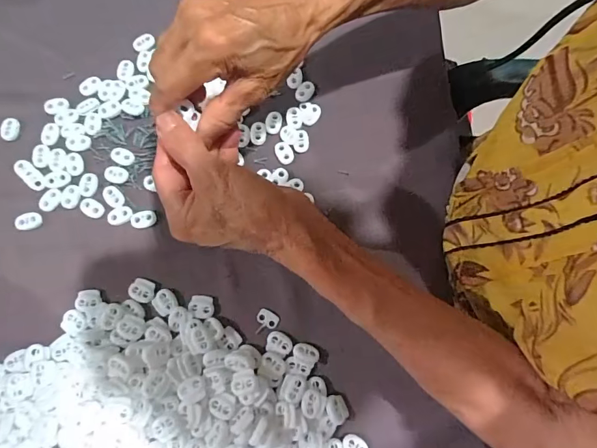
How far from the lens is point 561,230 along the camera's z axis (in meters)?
0.26

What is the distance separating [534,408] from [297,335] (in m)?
0.18

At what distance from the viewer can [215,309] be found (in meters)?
0.34

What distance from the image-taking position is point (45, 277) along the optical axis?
345mm

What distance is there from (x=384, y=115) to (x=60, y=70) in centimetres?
32.3

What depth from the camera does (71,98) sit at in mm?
379

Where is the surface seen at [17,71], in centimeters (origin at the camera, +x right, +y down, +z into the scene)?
(-27.8, -15.1, 38.8)

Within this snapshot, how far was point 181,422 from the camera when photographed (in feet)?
1.00

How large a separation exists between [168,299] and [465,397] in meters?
0.24

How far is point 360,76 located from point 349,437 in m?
0.34

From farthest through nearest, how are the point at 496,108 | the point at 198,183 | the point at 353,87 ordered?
the point at 496,108 > the point at 353,87 > the point at 198,183

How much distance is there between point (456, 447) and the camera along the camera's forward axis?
1.074 ft

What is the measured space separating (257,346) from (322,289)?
12.8cm

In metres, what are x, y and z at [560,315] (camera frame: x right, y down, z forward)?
(0.159, 0.056, 0.247)

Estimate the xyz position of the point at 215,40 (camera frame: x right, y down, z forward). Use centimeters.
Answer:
(-4.6, -10.1, 21.8)

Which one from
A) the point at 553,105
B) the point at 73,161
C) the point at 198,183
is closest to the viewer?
the point at 198,183

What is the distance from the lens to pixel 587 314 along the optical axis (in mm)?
226

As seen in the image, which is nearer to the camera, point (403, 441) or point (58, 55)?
point (403, 441)

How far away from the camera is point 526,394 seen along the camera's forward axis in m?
0.24

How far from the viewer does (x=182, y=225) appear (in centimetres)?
24.8

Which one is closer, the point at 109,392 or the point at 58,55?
the point at 109,392

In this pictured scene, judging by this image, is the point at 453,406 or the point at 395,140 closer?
the point at 453,406

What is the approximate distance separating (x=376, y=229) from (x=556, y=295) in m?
0.15
